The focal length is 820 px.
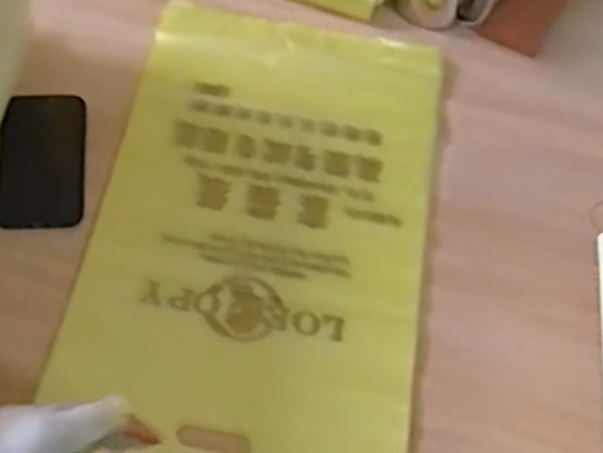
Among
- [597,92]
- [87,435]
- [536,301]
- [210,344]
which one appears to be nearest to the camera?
[87,435]

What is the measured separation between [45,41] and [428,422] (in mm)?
537

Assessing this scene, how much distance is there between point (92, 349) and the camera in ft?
2.15

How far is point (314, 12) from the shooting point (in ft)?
3.05

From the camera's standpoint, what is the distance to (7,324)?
2.152ft

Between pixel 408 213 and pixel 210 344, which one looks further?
pixel 408 213

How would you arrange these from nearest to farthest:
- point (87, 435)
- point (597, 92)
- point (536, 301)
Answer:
point (87, 435)
point (536, 301)
point (597, 92)

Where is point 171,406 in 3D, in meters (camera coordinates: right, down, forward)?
(-0.104, 0.144, 0.637)

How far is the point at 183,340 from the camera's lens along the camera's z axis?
0.68 meters

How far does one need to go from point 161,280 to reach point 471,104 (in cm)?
39.6

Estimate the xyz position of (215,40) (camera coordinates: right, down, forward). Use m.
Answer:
(-0.093, -0.196, 0.888)

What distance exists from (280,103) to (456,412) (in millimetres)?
360

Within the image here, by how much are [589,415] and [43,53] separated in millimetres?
622

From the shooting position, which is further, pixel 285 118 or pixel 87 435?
pixel 285 118

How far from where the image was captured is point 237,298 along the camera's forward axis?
70.3 centimetres

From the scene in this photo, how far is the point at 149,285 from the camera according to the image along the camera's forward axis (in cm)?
70.1

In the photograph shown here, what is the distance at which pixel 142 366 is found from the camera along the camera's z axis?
0.66m

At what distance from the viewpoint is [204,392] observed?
650mm

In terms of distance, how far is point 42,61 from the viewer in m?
0.83

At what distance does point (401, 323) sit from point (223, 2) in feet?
1.40

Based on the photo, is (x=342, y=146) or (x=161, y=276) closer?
(x=161, y=276)

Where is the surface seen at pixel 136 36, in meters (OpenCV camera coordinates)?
(-0.180, -0.204, 0.895)

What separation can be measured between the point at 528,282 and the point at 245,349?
0.29 meters
